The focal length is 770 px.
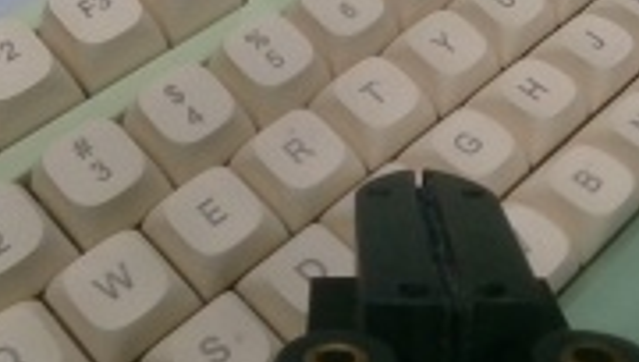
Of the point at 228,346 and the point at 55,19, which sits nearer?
the point at 228,346

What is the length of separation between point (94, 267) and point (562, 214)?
3.02 inches

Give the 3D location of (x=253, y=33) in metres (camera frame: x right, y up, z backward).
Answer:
(-0.012, 0.027, -0.143)

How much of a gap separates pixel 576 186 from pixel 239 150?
0.059m

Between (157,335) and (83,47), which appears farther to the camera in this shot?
(83,47)

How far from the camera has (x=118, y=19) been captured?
14.2 centimetres

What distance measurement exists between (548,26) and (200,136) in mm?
77

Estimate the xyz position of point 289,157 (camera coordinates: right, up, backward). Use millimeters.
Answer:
(-5, 4, -133)

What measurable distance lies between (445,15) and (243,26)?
1.59 inches

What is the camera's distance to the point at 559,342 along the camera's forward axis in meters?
0.070

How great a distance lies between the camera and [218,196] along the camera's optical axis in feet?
0.420

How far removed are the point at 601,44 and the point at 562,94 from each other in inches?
0.68

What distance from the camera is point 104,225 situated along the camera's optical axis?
125 mm

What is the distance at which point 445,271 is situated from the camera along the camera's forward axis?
80 millimetres

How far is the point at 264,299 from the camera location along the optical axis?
11.9cm

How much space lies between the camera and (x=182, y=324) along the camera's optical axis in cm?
12.0

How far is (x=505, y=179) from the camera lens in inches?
5.34

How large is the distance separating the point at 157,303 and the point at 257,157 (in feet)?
0.099

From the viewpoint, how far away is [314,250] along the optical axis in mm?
124

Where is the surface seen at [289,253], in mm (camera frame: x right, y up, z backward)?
(-5, -12, -124)

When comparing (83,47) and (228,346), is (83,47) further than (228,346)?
Yes
